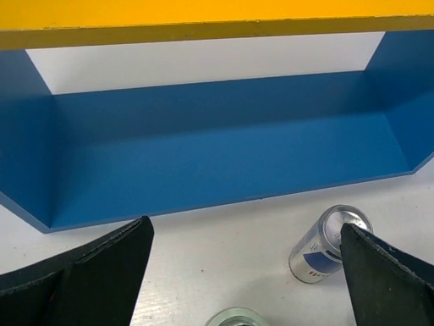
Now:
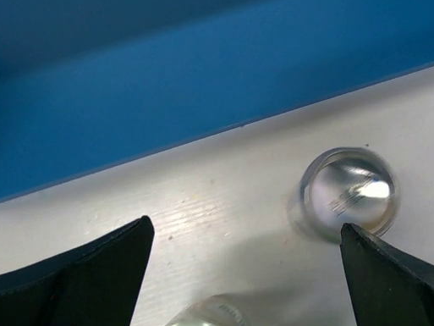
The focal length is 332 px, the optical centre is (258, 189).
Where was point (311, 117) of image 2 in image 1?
[308, 199]
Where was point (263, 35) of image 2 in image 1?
[279, 144]
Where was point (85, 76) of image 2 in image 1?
[155, 150]
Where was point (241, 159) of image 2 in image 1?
[259, 221]
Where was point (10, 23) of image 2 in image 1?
[108, 110]
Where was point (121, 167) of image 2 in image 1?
[170, 215]
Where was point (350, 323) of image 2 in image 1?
out of view
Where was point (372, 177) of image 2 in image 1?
[359, 219]
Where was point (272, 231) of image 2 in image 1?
[278, 274]
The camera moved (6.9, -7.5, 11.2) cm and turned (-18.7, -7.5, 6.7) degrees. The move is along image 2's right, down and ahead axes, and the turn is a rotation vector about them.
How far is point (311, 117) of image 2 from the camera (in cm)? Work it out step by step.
Match in image 1: (308, 199)
Lens distortion: small
Corrected for the turn = (308, 199) rotated by (18.7, 7.5, -6.7) degrees = (352, 77)
Disparity in x = 352 - 311 = 41 px
Pixels from centre = 352 - 258 = 94 px
Depth = (focal length * move right - pixels from centre * move ahead) / disparity = (332 * 6.9 - 94 * 11.2) / 41 = (2290.8 - 1052.8) / 41 = 1238 / 41 = 30.2 cm
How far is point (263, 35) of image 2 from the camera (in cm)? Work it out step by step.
Match in image 1: (279, 144)
Lens distortion: small
Corrected for the turn = (279, 144) rotated by (18.7, 7.5, -6.7) degrees = (315, 17)
Disparity in x = 315 - 263 = 52 px
Pixels from centre = 315 - 258 = 57 px
Depth = (focal length * move right - pixels from centre * move ahead) / disparity = (332 * 6.9 - 57 * 11.2) / 52 = (2290.8 - 638.4) / 52 = 1652.4 / 52 = 31.8 cm
